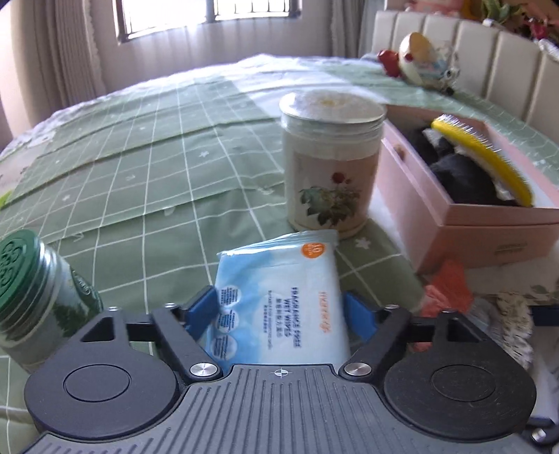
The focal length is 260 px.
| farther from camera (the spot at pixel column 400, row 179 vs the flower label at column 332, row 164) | the spot at pixel column 400, row 179 |
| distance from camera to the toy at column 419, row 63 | 606 mm |
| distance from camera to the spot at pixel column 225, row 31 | 1454 mm |
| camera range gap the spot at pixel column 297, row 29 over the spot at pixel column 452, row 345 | 1508 mm |
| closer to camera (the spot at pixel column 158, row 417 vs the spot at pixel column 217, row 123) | the spot at pixel column 158, row 417 |
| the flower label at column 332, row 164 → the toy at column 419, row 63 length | 769 mm |
